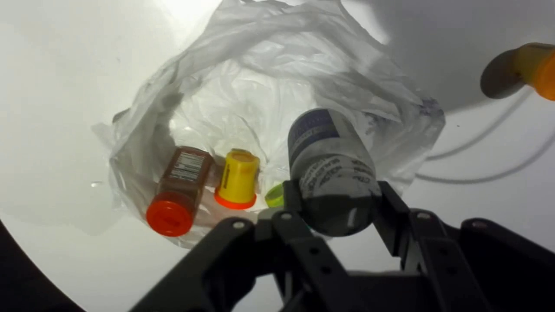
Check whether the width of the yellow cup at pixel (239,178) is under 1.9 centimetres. No.
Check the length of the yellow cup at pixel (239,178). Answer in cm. 7.0
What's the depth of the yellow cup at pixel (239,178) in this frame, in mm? 359
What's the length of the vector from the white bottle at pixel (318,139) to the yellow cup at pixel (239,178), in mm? 206
